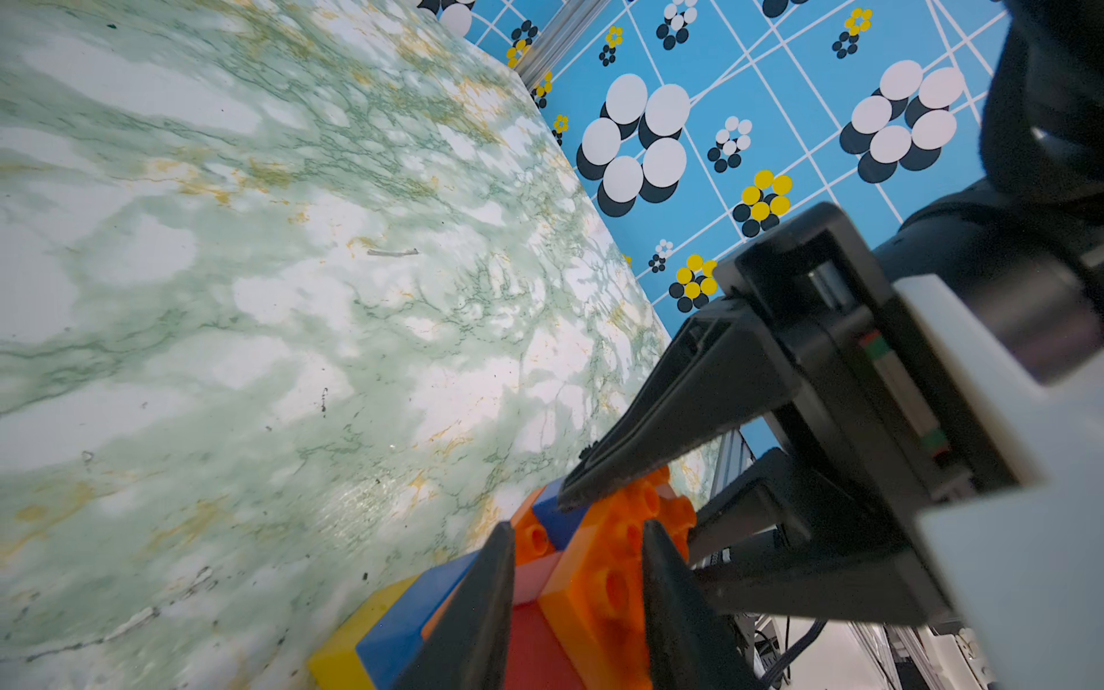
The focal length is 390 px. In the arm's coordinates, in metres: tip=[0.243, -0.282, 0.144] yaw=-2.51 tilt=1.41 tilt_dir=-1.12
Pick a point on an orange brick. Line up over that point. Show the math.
Orange brick: pixel (610, 592)
Going straight down, the gripper lands at: (415, 605)
Gap right in the picture ≈ 0.009 m
Gap up in the picture ≈ -0.009 m (as if seen from straight overhead; perspective puts the point's pixel above the landing spot)
Picture right, in the arm's axes = (cos(yaw), sin(yaw)) = (cos(-2.51), sin(-2.51)) = (-0.807, -0.590)
Picture up, in the arm's axes = (-sin(yaw), cos(yaw)) = (0.590, -0.807)
Move = gap right × picture right + gap up × picture up = 0.009 × (-0.807, -0.590) + (-0.009) × (0.590, -0.807) = (-0.013, 0.002) m
New position = tip + move = (0.243, -0.282) + (-0.013, 0.002) = (0.230, -0.280) m
Length of the move = √((-0.013)² + 0.002²) = 0.013 m
Lined up before moving (within 0.02 m)? 0.013 < 0.02, so yes
